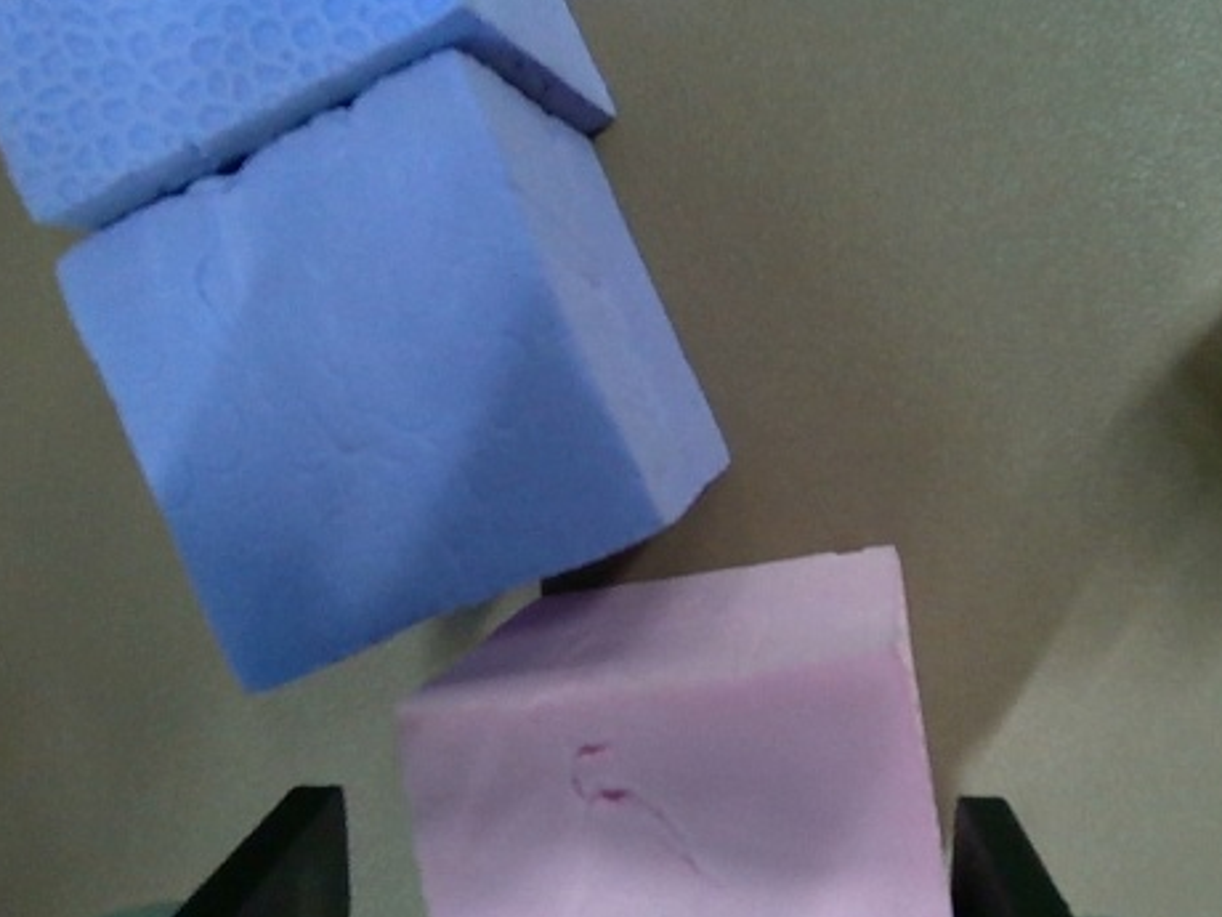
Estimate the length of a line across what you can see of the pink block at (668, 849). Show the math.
Real span ≈ 6.2 cm
Edges: (424, 887), (934, 809)
Span in pixels = √((934 − 424)² + (887 − 809)²) = 516 px
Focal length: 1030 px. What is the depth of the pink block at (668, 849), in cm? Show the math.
Distance from the camera = focal length × real span / span in pixels = 1030 × 6.2 / 516 = 12.4 cm
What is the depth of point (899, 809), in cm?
11.6
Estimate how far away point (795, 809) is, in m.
0.117
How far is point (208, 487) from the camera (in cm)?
12.5
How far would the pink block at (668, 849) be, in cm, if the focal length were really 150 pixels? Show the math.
Distance from the camera = focal length × real span / span in pixels = 150 × 6.2 / 516 = 1.8 cm
